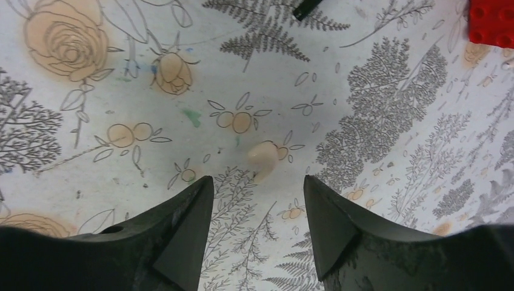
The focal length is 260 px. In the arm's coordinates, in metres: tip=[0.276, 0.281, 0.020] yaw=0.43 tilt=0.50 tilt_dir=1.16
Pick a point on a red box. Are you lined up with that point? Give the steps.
Red box: at (491, 12)
Spot straight below the gripper: (248, 164)
Error right in the image ≈ 0.148 m
Error up in the image ≈ 0.081 m
Image right, in the arm's axes = (cos(yaw), sin(yaw)) = (cos(0.43), sin(0.43)) = (0.909, 0.417)
Image up, in the arm's axes = (-sin(yaw), cos(yaw)) = (-0.417, 0.909)
Move = error right · image right + error up · image up = 0.148 · (0.909, 0.417) + 0.081 · (-0.417, 0.909) = (0.101, 0.135) m
Target = tip + move = (0.276, 0.281) + (0.101, 0.135) = (0.377, 0.416) m
Length of the move = √(0.101² + 0.135²) = 0.169 m
Lined up (within 0.02 m)? 0.169 ≥ 0.02, so no
